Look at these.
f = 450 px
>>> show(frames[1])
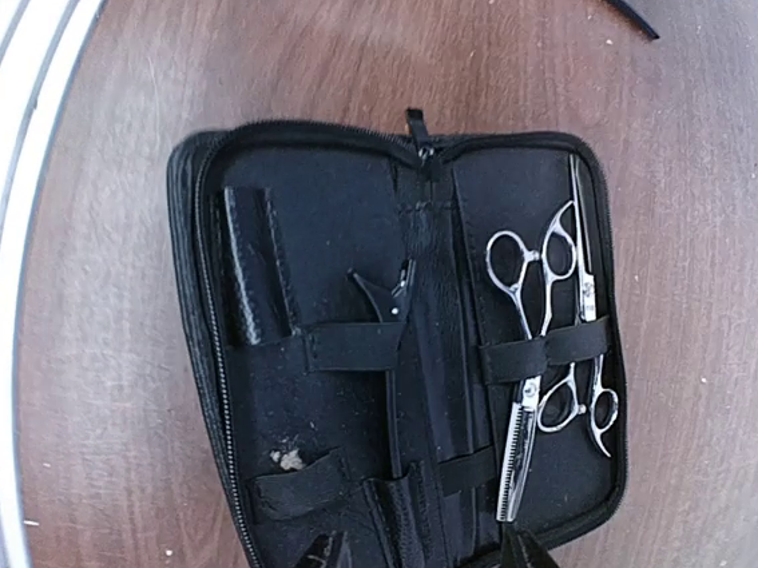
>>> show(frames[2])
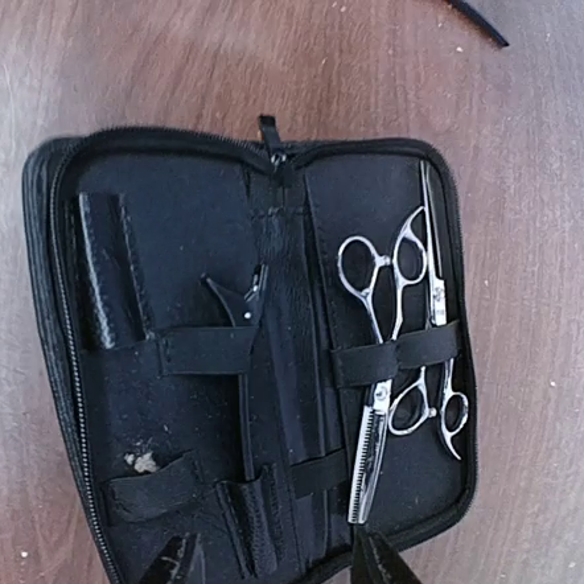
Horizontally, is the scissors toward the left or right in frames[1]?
Right.
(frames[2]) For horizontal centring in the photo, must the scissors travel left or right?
Left.
